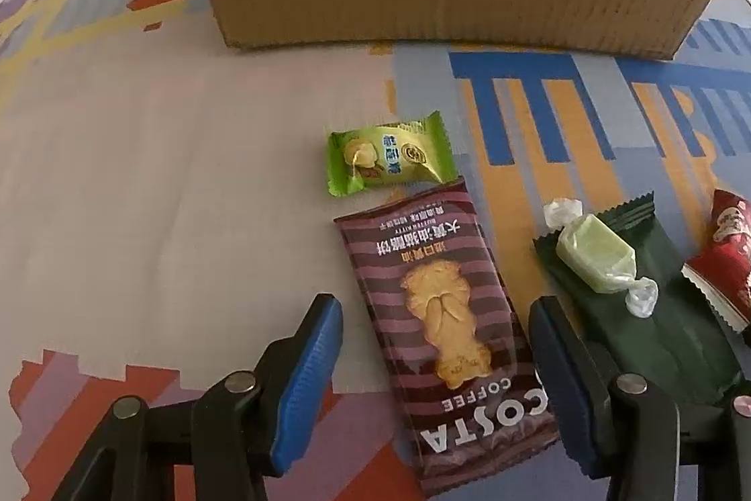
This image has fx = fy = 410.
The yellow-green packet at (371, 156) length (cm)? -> 4.3 centimeters
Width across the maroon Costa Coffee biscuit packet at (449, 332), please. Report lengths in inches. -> 1.6 inches
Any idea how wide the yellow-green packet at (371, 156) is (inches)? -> 0.8 inches
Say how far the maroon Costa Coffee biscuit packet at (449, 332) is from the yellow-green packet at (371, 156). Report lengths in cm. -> 6.1 centimeters
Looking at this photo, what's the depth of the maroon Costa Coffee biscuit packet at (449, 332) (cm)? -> 11.4 centimeters
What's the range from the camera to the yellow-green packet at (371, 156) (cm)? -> 13.4 centimeters
